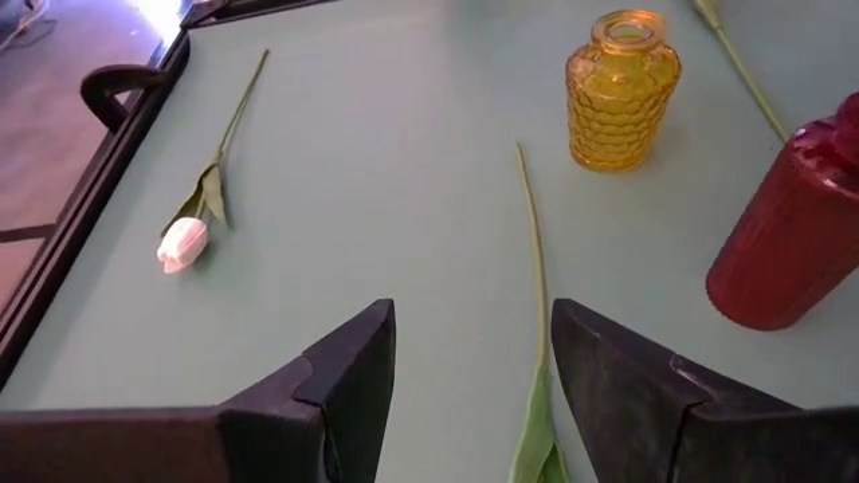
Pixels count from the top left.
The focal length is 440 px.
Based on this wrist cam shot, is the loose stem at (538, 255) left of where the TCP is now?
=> No.
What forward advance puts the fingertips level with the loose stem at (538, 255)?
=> About 187 mm along the axis.
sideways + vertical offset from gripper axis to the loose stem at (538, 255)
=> It's 62 mm to the right and 55 mm down.
